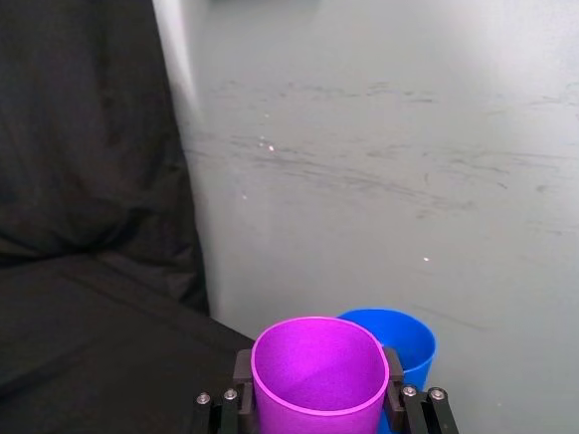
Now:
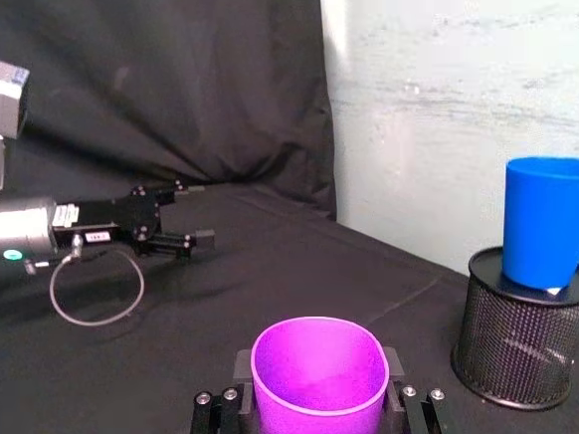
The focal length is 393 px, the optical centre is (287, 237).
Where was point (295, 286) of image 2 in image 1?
[133, 425]
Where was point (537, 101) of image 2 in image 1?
[382, 169]
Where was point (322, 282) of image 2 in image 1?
[167, 413]
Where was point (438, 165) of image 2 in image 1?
[299, 224]
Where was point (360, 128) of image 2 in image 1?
[220, 182]
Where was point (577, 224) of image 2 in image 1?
hidden
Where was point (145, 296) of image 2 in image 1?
out of view
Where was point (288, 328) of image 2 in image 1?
moved
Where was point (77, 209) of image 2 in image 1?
out of view
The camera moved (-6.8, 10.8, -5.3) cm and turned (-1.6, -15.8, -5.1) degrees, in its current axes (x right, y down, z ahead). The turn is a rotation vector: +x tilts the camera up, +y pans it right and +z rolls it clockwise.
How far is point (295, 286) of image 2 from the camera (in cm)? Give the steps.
Same point in image 1: (133, 425)
Lens distortion: small
With the camera's turn undone = (133, 425) rotated by (1.6, 15.8, 5.1) degrees = (235, 391)
Disparity in y = 391 - 286 = 105 px
Pixels from centre = 391 - 237 = 154 px
Depth = (focal length * move down - pixels from centre * move ahead) / disparity = (393 * 10.8 - 154 * (-5.3)) / 105 = (4244.4 - (-816.2)) / 105 = 5060.6 / 105 = 48.2 cm
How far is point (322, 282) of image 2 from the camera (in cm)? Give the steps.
Same point in image 1: (167, 413)
Lens distortion: small
With the camera's turn undone = (167, 413) rotated by (1.6, 15.8, 5.1) degrees = (266, 386)
Disparity in y = 386 - 282 = 104 px
Pixels from centre = 386 - 237 = 149 px
Depth = (focal length * move down - pixels from centre * move ahead) / disparity = (393 * 10.8 - 149 * (-5.3)) / 104 = (4244.4 - (-789.7)) / 104 = 5034.1 / 104 = 48.4 cm
